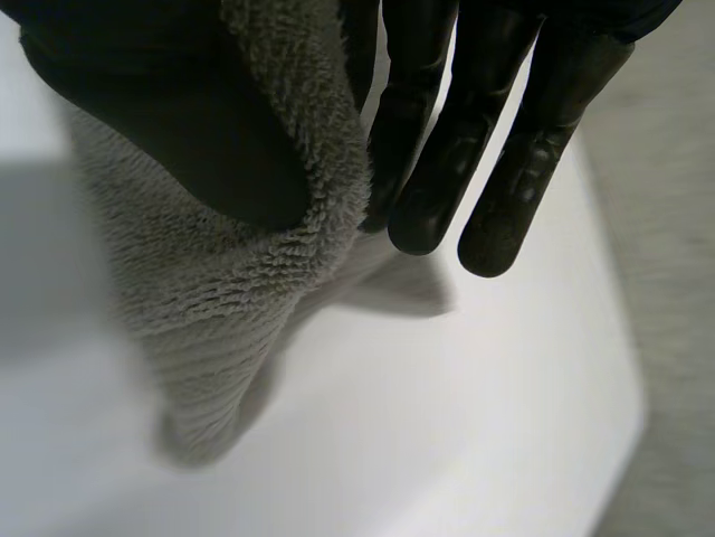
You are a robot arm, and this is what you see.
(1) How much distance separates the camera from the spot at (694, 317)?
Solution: It's roughly 57.6 cm from the lens.
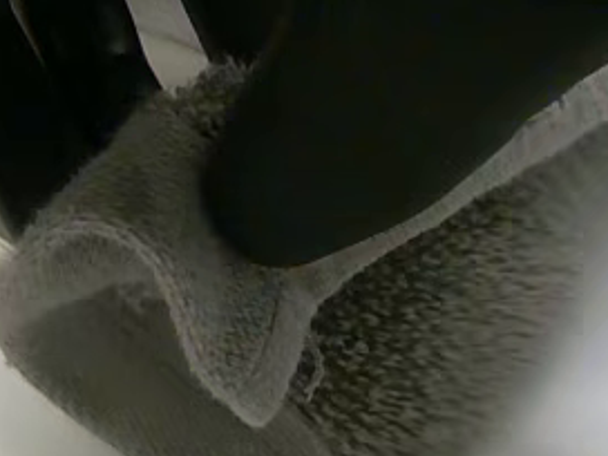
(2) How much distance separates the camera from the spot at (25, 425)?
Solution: It's roughly 22.1 cm from the lens.
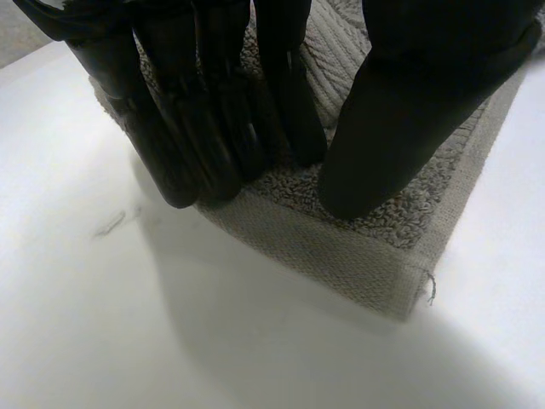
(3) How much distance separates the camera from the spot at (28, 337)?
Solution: It's roughly 13.4 cm from the lens.
